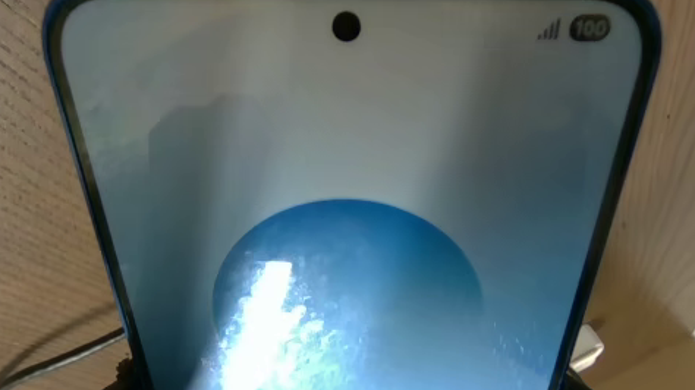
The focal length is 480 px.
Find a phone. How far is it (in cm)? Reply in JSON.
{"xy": [352, 138], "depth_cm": 6.4}
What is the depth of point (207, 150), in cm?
6.5
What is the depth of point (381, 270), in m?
0.073
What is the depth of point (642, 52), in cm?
5.7
